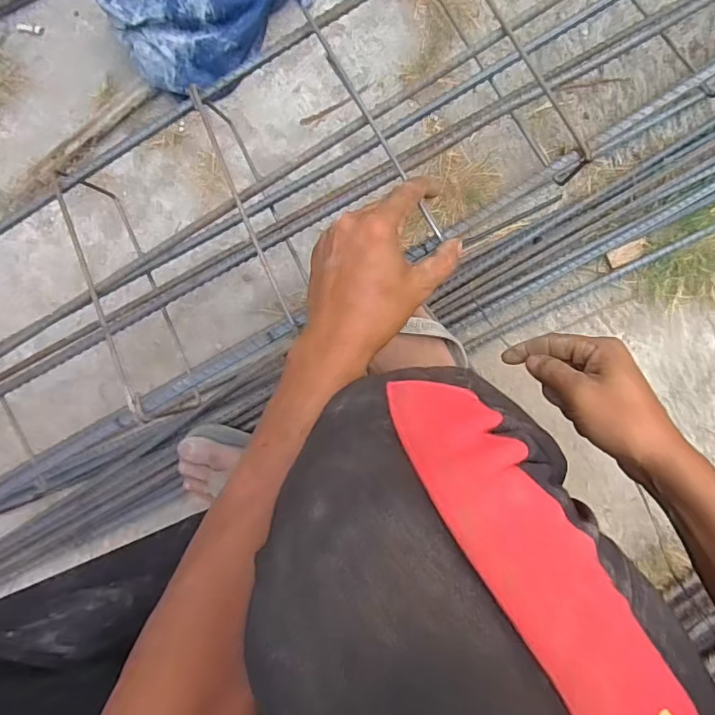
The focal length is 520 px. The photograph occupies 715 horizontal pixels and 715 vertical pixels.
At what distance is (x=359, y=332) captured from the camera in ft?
1.142

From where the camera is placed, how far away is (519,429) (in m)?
0.194

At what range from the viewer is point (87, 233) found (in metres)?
0.699

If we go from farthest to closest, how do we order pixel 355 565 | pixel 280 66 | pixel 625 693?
1. pixel 280 66
2. pixel 625 693
3. pixel 355 565

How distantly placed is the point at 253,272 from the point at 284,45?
288mm

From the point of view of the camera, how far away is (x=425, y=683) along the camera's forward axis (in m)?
0.144

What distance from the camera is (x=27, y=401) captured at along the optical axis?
73.6 centimetres

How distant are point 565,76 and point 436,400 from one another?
0.395 m

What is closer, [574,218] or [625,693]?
[625,693]

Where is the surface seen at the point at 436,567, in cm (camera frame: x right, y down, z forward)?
(2.2, 5.6, 14.6)

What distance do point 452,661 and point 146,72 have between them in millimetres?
706

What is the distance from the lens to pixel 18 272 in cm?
71.6

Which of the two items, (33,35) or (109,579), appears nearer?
(109,579)

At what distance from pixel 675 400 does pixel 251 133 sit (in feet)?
2.026

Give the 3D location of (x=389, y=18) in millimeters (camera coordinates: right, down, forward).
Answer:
(42, -437, 614)

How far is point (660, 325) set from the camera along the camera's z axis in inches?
23.19

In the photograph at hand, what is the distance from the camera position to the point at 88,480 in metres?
0.692

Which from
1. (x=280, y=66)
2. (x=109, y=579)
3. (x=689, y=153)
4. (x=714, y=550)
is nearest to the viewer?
(x=714, y=550)

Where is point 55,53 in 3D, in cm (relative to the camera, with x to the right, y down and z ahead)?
(-40.4, -41.2, 68.3)

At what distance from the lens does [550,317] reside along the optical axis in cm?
60.6

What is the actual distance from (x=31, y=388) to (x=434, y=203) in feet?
1.921

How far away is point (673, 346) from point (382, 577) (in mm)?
578

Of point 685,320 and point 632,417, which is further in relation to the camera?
point 685,320
